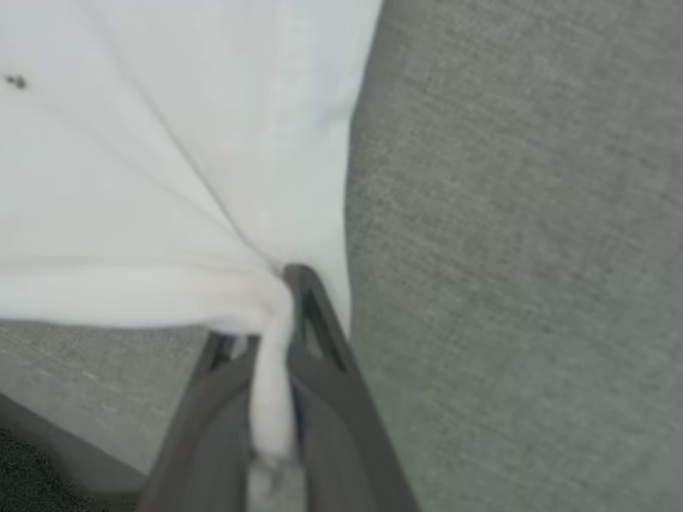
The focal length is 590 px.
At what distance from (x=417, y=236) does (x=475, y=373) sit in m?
0.031

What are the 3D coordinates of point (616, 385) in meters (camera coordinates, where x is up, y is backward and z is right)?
(-0.027, -0.131, 0.057)

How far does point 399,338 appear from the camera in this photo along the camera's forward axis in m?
0.129

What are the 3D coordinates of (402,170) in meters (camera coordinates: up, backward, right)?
(0.019, -0.130, 0.013)

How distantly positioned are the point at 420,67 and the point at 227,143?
4.5 cm

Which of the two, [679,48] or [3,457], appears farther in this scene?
[3,457]

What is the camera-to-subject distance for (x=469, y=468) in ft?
0.419

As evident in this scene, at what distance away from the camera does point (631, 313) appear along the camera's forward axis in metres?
0.132

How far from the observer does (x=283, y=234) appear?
12.4 cm

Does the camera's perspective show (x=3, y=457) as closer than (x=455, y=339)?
No

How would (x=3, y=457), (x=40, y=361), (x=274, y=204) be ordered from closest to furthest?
(x=274, y=204)
(x=40, y=361)
(x=3, y=457)

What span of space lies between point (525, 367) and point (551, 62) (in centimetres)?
6.6

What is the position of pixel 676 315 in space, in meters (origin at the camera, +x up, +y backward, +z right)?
(-0.013, -0.133, 0.070)

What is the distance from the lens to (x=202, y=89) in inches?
4.89

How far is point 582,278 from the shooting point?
0.132 meters

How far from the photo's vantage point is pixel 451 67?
131 mm

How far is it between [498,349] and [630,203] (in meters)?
0.042

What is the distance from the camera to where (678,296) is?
13.3 centimetres

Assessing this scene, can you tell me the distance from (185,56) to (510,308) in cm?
8.8

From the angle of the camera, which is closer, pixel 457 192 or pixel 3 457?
pixel 457 192

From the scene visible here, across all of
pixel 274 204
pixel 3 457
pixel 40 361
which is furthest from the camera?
pixel 3 457

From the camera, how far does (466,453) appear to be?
12.8 centimetres
